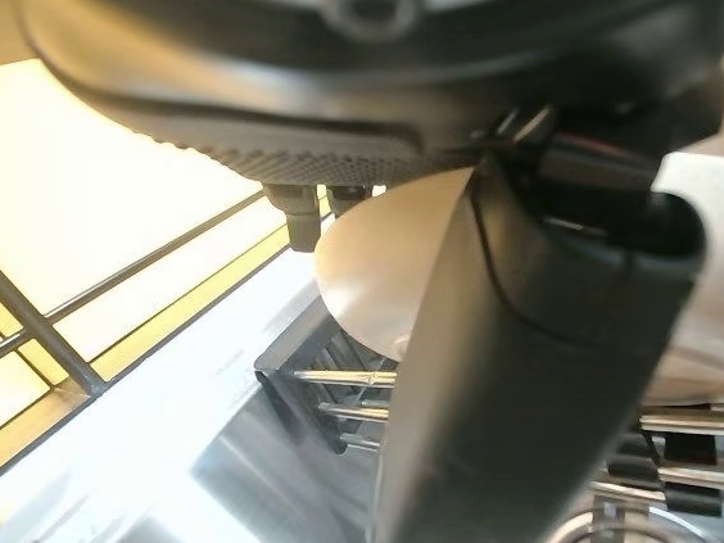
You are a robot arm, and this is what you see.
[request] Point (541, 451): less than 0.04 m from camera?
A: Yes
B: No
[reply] B
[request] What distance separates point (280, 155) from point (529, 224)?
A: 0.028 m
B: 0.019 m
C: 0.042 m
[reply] C
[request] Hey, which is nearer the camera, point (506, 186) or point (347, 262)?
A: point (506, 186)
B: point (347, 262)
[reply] A
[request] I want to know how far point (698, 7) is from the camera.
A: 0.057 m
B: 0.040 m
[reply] B
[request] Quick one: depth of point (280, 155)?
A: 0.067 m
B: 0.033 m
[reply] A
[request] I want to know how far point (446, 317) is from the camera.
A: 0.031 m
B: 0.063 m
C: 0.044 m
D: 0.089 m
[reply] B
